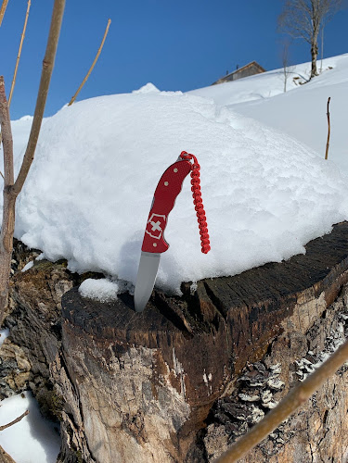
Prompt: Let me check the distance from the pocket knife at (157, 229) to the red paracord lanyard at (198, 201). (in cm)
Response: 6 cm

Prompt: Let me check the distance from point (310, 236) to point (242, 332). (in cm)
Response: 25 cm

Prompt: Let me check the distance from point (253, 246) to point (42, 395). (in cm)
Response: 52 cm

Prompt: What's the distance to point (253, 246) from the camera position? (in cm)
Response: 74 cm

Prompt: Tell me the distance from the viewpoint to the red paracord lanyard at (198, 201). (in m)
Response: 0.66 m

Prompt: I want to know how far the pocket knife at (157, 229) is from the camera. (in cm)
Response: 65 cm

